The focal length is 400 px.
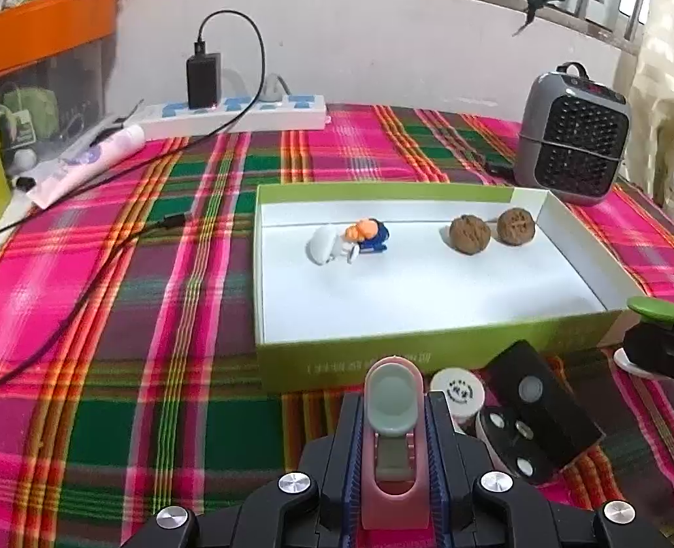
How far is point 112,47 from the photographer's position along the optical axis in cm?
49.8

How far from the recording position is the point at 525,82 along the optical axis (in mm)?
601

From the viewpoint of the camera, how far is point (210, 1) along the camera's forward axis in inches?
19.14

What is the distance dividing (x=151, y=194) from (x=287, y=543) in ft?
1.104

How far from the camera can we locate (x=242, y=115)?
1.450 ft

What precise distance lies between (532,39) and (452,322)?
60.4cm

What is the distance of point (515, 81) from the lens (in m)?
0.602

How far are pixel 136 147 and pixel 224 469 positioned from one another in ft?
1.220

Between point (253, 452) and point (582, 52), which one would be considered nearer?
point (253, 452)

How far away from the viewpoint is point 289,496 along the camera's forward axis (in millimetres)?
70

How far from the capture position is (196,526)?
0.063 m

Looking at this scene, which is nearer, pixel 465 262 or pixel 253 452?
pixel 253 452

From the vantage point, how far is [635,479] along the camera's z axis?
0.476 feet

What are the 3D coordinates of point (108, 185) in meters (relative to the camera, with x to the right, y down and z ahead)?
(-0.229, -0.090, 0.347)

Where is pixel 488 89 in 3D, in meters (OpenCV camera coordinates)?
(0.250, -0.326, 0.610)

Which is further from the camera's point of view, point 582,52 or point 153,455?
point 582,52

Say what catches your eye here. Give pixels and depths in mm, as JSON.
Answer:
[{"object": "green-and-white tray", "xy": [328, 362], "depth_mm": 177}, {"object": "pink clip", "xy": [394, 486], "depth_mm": 92}, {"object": "small blue-and-orange toy", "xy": [370, 238], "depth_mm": 272}, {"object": "white round cap", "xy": [458, 391], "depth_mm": 172}, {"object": "black box", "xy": [543, 404], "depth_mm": 164}, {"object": "power strip", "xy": [232, 105], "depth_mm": 451}]

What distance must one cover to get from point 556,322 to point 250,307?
171 millimetres
